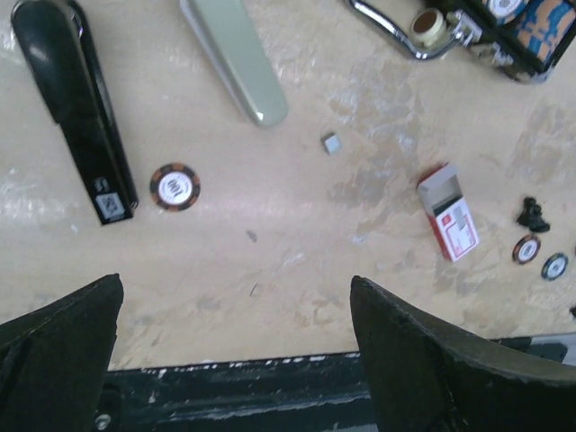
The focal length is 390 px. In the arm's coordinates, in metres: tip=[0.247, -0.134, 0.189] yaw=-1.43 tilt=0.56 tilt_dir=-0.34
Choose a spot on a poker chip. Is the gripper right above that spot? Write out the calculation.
Poker chip: at (175, 182)
Spot straight below the gripper: (181, 175)
Error right in the picture ≈ -0.005 m
Error up in the picture ≈ -0.005 m
Picture right, in the arm's axes = (cos(yaw), sin(yaw)) = (cos(-1.43), sin(-1.43)) = (0.140, -0.990)
Picture up, in the arm's axes = (-sin(yaw), cos(yaw)) = (0.990, 0.140)
Move = error right * picture right + error up * picture up = -0.005 * (0.140, -0.990) + (-0.005) * (0.990, 0.140) = (-0.006, 0.004) m
Goal = tip + move = (0.247, -0.134) + (-0.006, 0.004) = (0.241, -0.130) m
Distance to move = sqrt((-0.006)^2 + 0.004^2) = 0.007 m
Lined up (within 0.02 m)? 0.007 < 0.02, so yes
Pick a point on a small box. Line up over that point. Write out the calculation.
Small box: at (448, 213)
Spot straight below the gripper: (181, 175)
Error right in the picture ≈ 0.261 m
Error up in the picture ≈ -0.052 m
Picture right, in the arm's axes = (cos(yaw), sin(yaw)) = (cos(-1.43), sin(-1.43)) = (0.140, -0.990)
Picture up, in the arm's axes = (-sin(yaw), cos(yaw)) = (0.990, 0.140)
Move = error right * picture right + error up * picture up = 0.261 * (0.140, -0.990) + (-0.052) * (0.990, 0.140) = (-0.015, -0.266) m
Goal = tip + move = (0.247, -0.134) + (-0.015, -0.266) = (0.232, -0.400) m
Distance to move = sqrt((-0.015)^2 + (-0.266)^2) = 0.266 m
Lined up before the move (within 0.02 m)? 0.266 >= 0.02, so no
